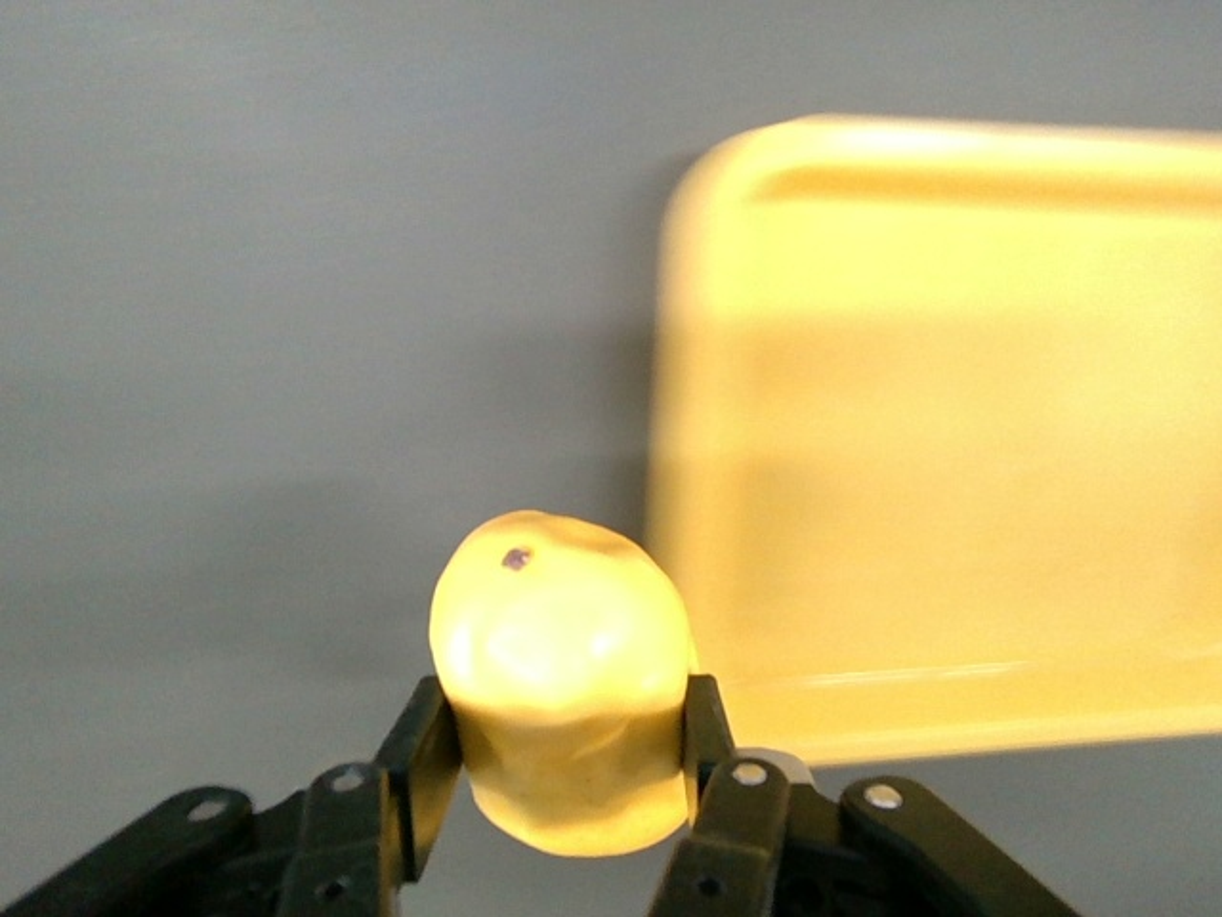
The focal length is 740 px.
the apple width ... 0.047 m
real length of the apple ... 0.071 m
